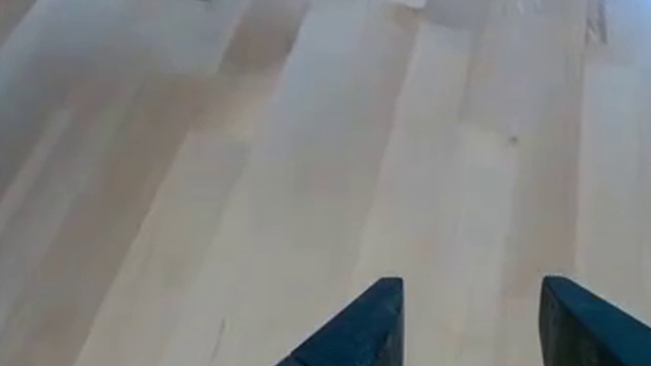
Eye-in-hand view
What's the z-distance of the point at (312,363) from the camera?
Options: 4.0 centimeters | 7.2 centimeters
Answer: 7.2 centimeters
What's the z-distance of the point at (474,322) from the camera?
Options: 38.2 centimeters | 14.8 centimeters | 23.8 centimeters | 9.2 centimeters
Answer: 38.2 centimeters
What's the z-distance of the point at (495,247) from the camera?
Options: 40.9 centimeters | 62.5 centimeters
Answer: 40.9 centimeters
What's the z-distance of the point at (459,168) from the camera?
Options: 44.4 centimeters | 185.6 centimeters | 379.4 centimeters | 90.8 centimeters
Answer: 44.4 centimeters
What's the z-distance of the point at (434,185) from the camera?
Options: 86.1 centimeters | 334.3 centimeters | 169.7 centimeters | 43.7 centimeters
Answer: 43.7 centimeters
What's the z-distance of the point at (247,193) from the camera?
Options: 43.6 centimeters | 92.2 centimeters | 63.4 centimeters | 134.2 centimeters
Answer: 43.6 centimeters
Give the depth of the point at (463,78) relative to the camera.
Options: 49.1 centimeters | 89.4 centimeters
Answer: 49.1 centimeters
